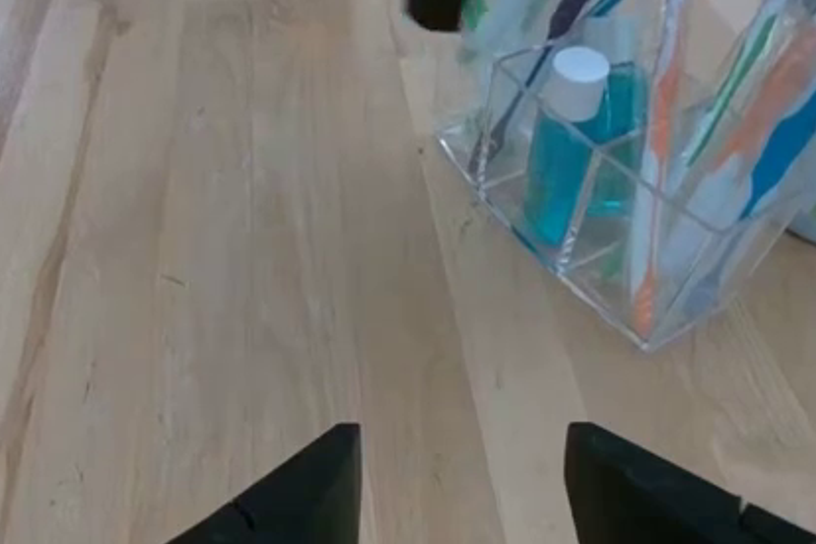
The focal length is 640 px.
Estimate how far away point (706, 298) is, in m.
0.281
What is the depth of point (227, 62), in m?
0.407
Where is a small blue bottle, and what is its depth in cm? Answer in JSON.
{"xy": [576, 87], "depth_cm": 25.3}
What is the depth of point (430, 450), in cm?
26.2
